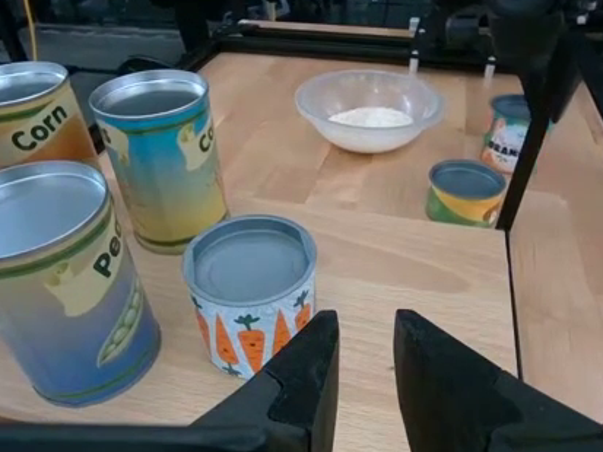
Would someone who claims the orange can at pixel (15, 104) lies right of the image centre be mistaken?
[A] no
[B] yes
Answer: B
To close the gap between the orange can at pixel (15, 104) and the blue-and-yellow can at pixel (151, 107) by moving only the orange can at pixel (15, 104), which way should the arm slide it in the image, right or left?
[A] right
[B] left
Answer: A
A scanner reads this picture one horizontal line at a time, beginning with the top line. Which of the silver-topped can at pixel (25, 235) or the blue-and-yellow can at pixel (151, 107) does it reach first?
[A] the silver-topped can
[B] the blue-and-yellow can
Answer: B
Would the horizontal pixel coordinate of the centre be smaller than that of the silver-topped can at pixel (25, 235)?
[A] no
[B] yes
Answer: A
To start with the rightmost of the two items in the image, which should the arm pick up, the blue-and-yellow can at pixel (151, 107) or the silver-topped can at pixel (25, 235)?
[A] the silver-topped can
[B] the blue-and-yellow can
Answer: B
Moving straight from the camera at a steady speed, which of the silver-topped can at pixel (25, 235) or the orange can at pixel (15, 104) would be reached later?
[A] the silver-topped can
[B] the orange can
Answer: B
